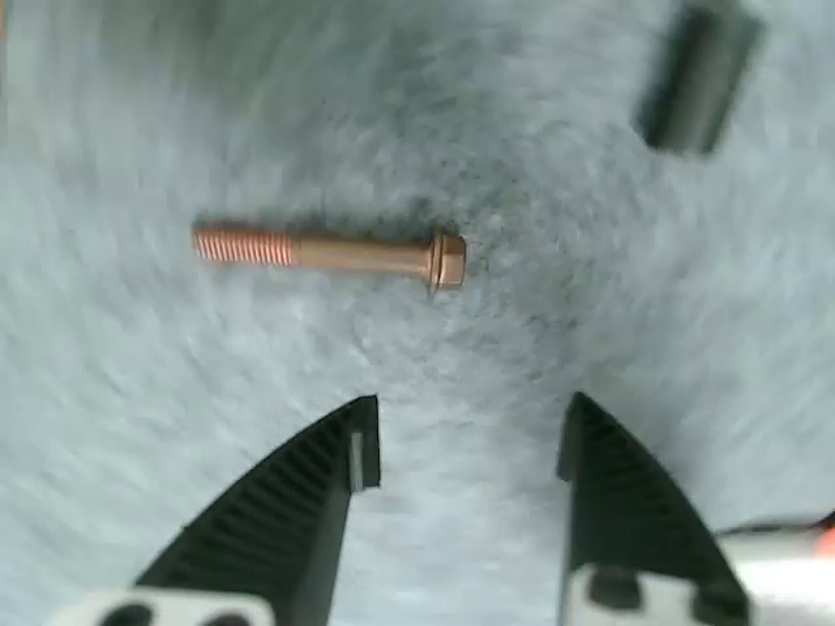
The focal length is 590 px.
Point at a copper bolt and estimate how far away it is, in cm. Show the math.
Pixel: (436, 261)
Endpoints: (199, 255), (464, 262)
Span in pixels = √((464 − 199)² + (262 − 255)²) = 265 px
Real span ≈ 7.6 cm
Depth = focal length × real span / span in pixels = 590 × 7.6 / 265 = 16.9 cm
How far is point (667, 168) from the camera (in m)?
0.167
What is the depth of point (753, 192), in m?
0.172
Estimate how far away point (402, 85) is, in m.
0.153
